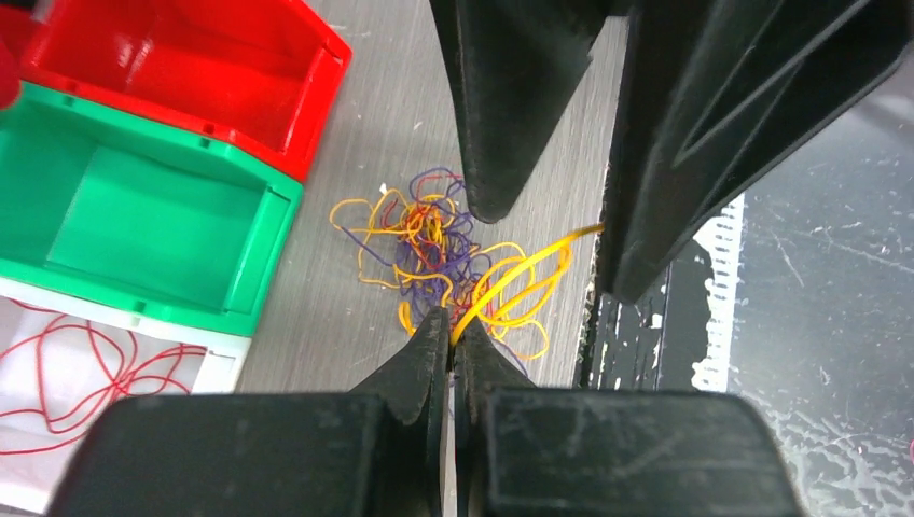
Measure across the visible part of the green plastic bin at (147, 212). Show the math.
Real size ≈ 12.0 cm
Edges: (107, 305), (159, 124)
Size in the image = √((159 - 107)² + (305 - 124)²) = 188 px
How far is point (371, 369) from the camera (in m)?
0.375
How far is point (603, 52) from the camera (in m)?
0.441
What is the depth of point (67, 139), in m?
0.336
